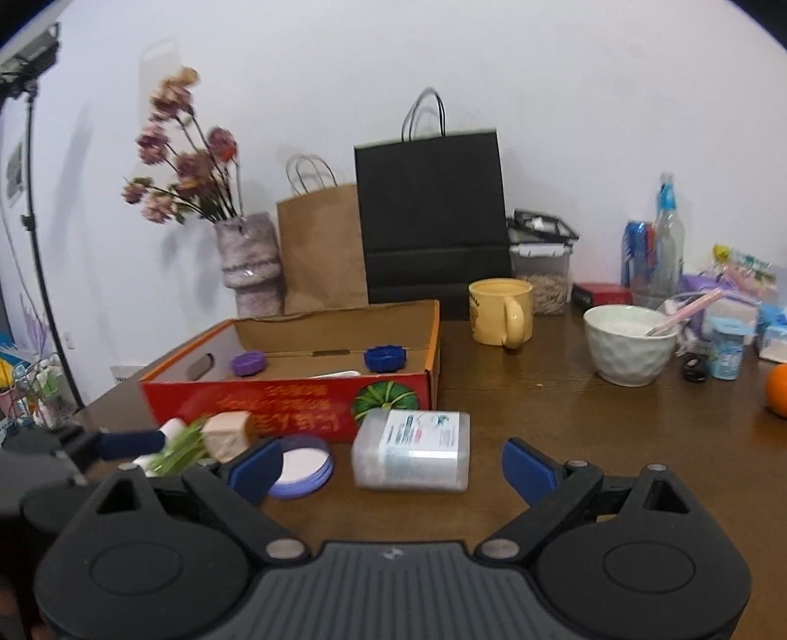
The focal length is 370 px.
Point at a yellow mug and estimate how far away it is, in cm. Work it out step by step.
Location: (502, 318)
Endpoints: (469, 313), (532, 313)
Size in the image = 532 - 469 = 63 px
Actual size ~ 8.8 cm
Distance from the camera = focal length * actual size / size in the image = 370 * 8.8 / 63 = 51.7 cm
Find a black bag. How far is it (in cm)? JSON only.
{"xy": [433, 217], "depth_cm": 56.9}
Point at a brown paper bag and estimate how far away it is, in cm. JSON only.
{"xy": [322, 246], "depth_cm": 68.1}
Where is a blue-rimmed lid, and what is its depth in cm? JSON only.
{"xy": [303, 465], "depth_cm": 28.8}
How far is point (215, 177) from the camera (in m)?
0.60
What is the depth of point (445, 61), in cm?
53.3
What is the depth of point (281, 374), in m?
0.49
